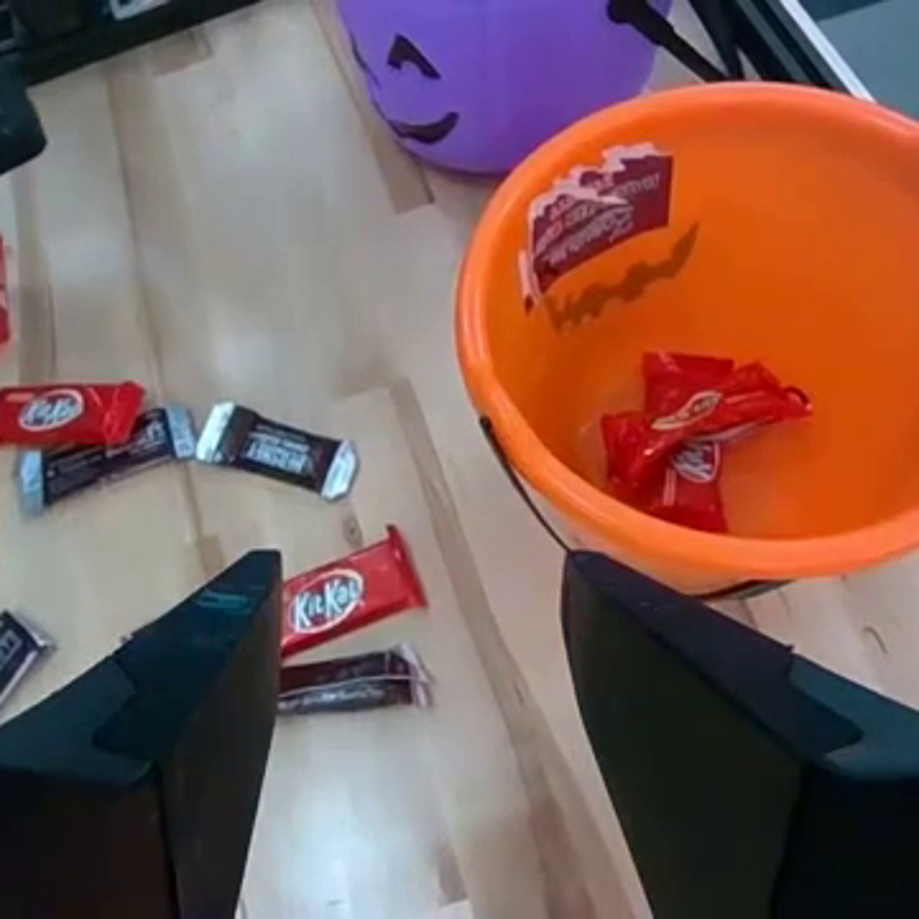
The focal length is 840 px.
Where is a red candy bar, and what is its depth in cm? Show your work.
Position in the image: (353, 590)
Edge pixels: (331, 565), (355, 629)
Size in the image = sqrt((355 - 331)**2 + (629 - 565)**2) = 68 px
True size ~ 3.0 cm
Depth = focal length * true size / size in the image = 840 * 3.0 / 68 = 37.1 cm
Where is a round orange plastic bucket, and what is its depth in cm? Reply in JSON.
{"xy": [813, 241], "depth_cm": 29.8}
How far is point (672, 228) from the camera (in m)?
0.320
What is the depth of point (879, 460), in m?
0.279
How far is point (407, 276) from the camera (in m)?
0.430
